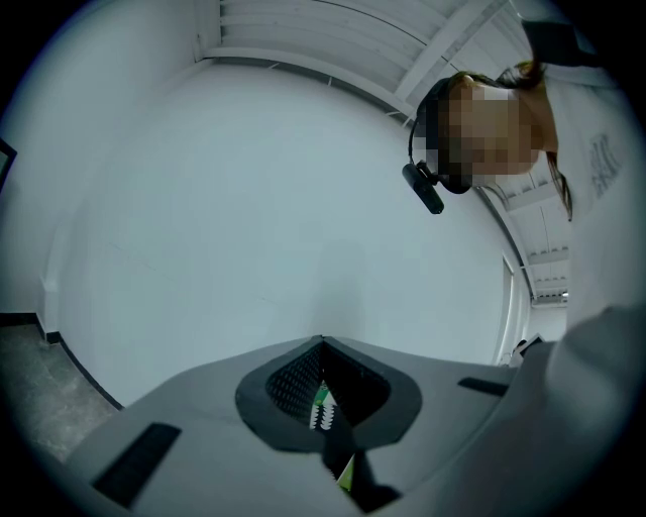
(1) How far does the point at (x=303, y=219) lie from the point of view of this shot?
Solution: Somewhere near 60.3 centimeters.
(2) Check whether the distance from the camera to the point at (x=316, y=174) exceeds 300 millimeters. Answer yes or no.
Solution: Yes.
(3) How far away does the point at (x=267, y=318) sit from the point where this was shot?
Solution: 50.8 centimeters from the camera.
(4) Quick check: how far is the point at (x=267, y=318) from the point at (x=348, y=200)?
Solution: Around 61.0 centimeters, point to point.
